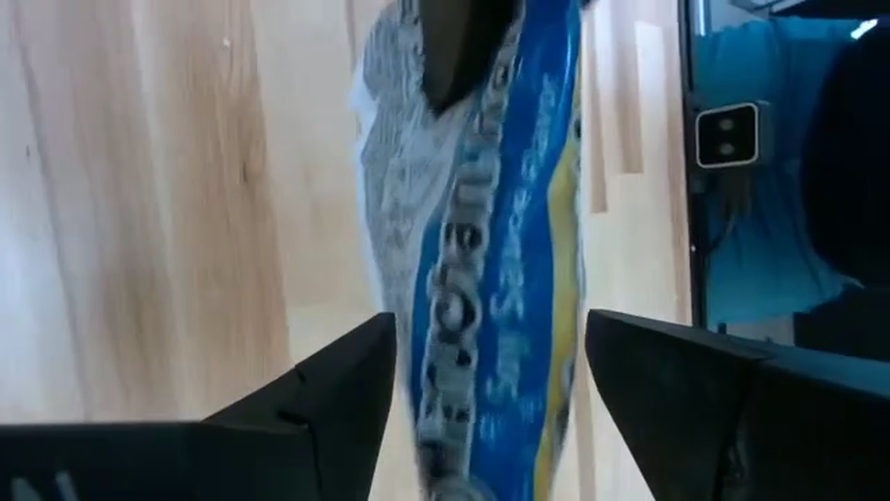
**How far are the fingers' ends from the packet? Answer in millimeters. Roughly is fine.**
14 mm

